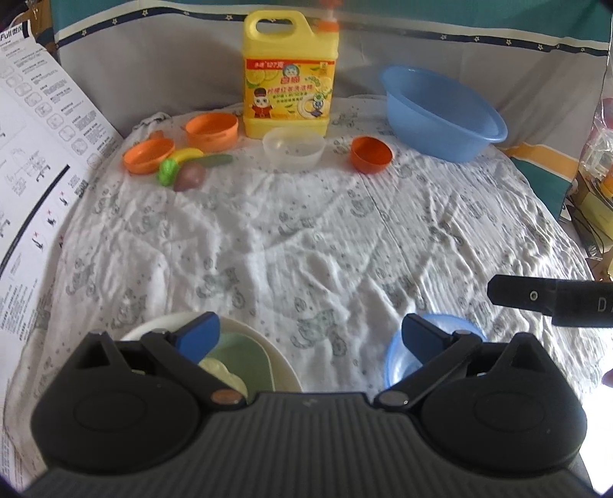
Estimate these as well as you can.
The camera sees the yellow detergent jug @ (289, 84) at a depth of 40 centimetres.
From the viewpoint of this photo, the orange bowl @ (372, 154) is 43 centimetres away.
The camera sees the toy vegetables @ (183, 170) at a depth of 36 centimetres.
